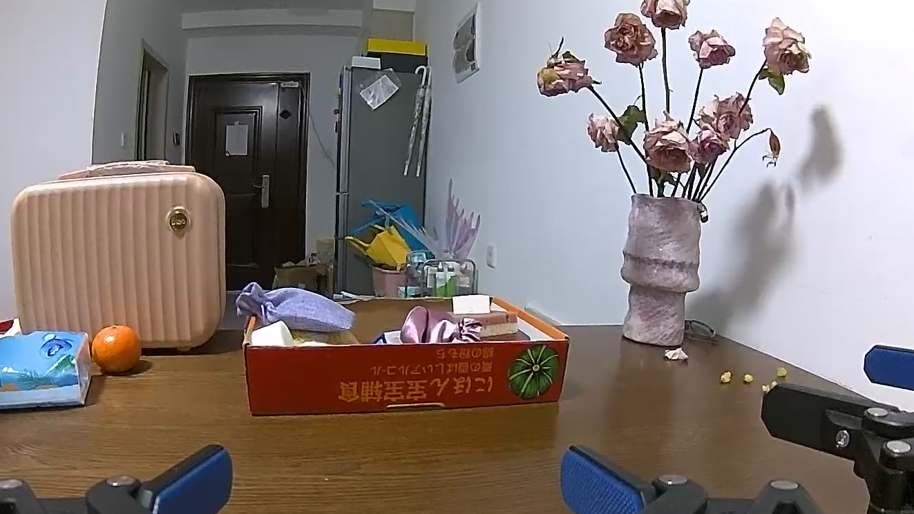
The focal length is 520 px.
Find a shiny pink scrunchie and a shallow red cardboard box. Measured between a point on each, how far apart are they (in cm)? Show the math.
Shiny pink scrunchie: at (425, 326), depth ~ 52.2 cm
Shallow red cardboard box: at (364, 376), depth ~ 48.8 cm
Gap in the image plane ~ 7.6 cm
Depth gap = 52.2 - 48.8 = 3.4 cm
Distance = sqrt(gap in the image plane**2 + depth gap**2) = sqrt(7.6**2 + 3.4**2) = 8.3 cm
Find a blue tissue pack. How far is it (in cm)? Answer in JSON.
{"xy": [38, 367], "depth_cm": 43.5}
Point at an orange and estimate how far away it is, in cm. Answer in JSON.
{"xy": [115, 348], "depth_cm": 55.1}
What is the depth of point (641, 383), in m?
0.601
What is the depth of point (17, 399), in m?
0.425
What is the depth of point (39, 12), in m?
2.058
